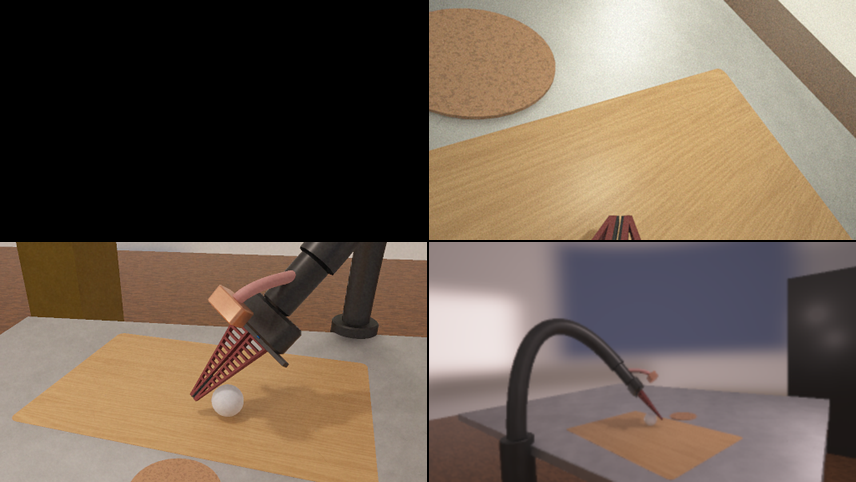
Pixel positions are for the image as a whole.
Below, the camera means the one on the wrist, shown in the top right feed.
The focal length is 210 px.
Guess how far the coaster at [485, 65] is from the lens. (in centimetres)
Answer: It's 14.9 cm away.
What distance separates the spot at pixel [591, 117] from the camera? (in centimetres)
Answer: The depth is 16.8 cm.
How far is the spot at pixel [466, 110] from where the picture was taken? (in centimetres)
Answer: 13.0 cm or so.
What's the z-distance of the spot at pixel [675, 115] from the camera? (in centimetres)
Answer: Its depth is about 20.9 cm.
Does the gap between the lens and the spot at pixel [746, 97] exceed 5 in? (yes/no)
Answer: yes
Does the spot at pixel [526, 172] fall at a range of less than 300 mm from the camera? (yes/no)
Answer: yes
